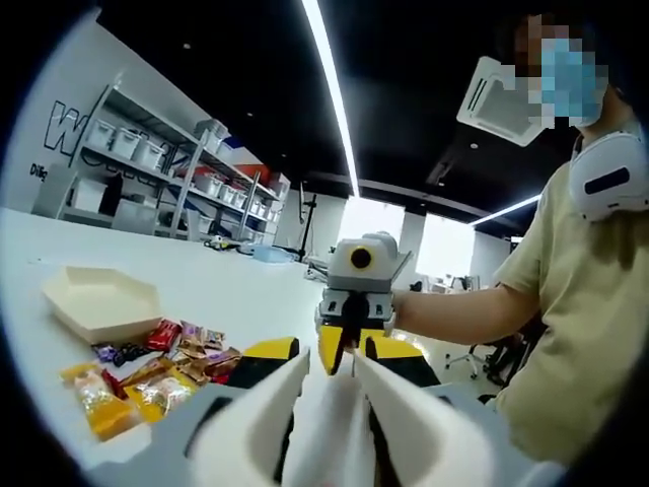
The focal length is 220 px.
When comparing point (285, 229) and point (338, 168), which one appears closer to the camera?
point (338, 168)

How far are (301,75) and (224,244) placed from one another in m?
2.19

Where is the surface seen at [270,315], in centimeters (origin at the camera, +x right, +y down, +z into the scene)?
(-12.4, 15.2, 42.3)

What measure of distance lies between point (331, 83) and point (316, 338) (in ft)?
7.44

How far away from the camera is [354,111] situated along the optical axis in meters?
2.58

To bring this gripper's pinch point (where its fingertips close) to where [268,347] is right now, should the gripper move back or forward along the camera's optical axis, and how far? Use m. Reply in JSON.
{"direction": "back", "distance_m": 0.033}

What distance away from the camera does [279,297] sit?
1.906 ft

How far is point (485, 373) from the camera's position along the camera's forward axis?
4.964 ft

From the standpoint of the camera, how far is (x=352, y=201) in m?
5.76

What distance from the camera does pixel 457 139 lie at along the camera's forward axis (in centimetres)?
242.7

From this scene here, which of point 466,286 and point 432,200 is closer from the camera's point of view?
point 466,286

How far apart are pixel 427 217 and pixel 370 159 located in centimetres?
257.1

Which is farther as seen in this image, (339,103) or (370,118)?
(370,118)

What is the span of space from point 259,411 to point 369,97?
2.93 metres

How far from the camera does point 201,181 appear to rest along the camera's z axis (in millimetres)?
2534

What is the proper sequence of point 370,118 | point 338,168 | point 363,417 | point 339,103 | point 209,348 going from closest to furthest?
point 363,417, point 209,348, point 339,103, point 370,118, point 338,168

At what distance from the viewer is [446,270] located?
5.00m

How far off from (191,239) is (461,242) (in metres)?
6.00

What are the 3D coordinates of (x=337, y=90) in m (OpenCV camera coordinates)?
(0.086, -1.605, 1.848)

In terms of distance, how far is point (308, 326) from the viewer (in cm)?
41.8

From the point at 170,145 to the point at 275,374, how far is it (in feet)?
10.61

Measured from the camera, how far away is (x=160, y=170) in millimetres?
2066

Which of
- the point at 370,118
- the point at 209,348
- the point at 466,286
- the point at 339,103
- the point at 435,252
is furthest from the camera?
the point at 435,252

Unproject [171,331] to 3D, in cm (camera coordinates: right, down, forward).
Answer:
(-19.8, 11.1, 19.8)

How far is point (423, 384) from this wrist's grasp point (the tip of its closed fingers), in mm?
74

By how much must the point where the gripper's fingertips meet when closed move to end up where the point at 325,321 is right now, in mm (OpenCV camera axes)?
(-1, 25, 74)

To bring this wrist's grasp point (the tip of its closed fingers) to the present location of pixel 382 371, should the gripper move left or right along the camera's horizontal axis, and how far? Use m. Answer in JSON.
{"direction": "right", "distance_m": 0.024}
